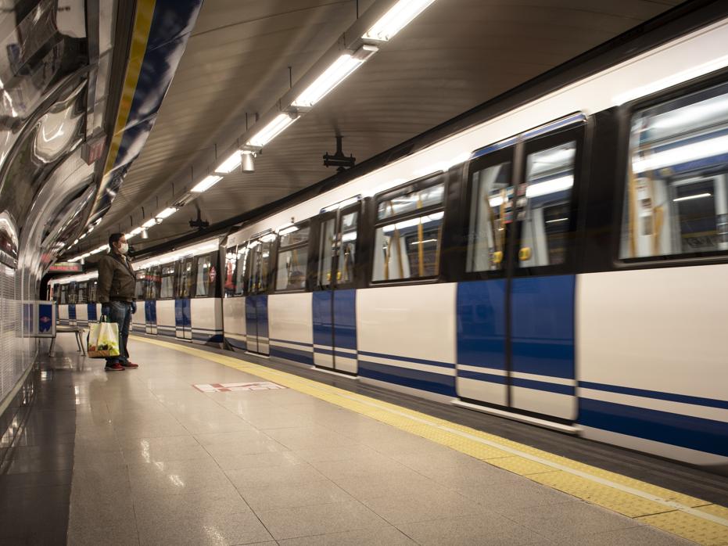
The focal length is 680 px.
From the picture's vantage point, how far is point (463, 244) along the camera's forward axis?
5859mm

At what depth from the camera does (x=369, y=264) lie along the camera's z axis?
7777mm

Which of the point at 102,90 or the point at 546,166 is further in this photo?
the point at 102,90

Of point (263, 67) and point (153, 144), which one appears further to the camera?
point (153, 144)

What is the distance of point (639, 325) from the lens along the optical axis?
12.7 feet

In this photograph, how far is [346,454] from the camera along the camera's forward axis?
4.52m

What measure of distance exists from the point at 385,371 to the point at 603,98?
4000 mm

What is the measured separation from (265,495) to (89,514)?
85 centimetres

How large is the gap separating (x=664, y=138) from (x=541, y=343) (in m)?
1.65

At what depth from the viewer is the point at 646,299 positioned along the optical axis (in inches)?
151

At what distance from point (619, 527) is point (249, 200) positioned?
746 inches

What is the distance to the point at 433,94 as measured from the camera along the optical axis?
10.7 meters

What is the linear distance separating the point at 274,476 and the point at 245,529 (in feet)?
2.94

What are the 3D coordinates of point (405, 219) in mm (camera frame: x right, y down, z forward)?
(433, -557, 7038)

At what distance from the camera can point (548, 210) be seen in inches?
190

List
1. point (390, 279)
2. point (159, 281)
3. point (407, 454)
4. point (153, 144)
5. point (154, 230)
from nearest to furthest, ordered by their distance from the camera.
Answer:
point (407, 454), point (390, 279), point (153, 144), point (159, 281), point (154, 230)

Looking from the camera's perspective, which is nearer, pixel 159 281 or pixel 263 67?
pixel 263 67

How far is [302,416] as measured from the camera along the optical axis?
5953 mm

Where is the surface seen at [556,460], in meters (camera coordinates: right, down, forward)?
(1.18, 1.15, 4.10)

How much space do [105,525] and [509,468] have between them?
2191 millimetres

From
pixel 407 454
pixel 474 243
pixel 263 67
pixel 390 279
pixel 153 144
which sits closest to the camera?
pixel 407 454

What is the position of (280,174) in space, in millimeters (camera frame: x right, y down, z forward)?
(-2055, -2428, 16975)

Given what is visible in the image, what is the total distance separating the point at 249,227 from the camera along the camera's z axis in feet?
43.8
